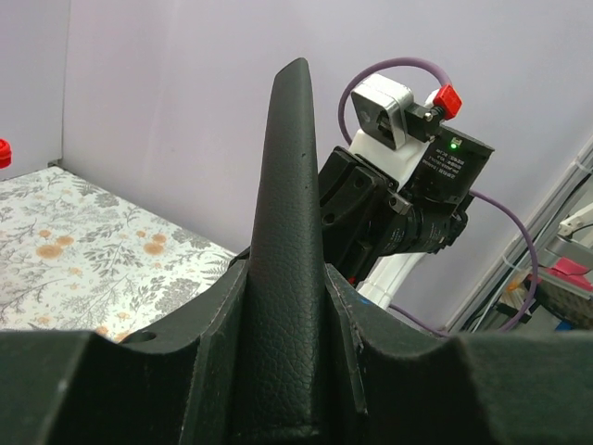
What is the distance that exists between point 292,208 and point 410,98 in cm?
15.3

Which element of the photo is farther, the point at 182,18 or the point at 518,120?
the point at 182,18

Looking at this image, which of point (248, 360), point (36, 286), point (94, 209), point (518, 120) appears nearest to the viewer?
point (248, 360)

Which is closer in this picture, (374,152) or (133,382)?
(133,382)

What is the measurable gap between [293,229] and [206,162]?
725 millimetres

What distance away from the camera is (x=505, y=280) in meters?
0.70

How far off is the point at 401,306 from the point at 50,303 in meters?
0.69

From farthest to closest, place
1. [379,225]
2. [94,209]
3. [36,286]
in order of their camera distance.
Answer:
[94,209]
[36,286]
[379,225]

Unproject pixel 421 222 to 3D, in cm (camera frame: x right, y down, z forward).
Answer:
(11.3, -0.3, 31.1)

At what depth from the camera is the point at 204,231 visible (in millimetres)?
877

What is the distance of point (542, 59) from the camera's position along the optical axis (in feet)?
1.91

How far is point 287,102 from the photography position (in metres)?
0.19

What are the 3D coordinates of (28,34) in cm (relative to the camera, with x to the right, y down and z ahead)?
(-51.8, -37.9, 71.3)

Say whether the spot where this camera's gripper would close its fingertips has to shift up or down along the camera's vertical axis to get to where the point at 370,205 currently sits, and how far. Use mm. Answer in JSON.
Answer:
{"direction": "up", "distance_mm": 32}

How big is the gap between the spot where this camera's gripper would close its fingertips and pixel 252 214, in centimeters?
68.5

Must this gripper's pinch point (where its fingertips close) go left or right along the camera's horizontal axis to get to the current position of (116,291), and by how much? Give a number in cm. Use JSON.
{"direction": "left", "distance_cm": 29.4}

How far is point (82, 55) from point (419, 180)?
2.709ft

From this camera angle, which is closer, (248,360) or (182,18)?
(248,360)

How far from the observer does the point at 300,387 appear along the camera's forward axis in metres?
0.09

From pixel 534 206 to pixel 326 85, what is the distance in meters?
0.45

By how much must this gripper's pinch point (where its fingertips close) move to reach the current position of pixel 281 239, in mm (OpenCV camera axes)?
(-1, -13, -26)

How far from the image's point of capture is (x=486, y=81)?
24.09 inches

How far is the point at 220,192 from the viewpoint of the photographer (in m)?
0.83

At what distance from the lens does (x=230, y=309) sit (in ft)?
0.31

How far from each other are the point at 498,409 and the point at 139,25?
2.906 ft

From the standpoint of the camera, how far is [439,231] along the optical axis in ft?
1.09

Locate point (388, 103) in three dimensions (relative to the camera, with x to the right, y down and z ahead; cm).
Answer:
(6.5, -8.0, 23.6)
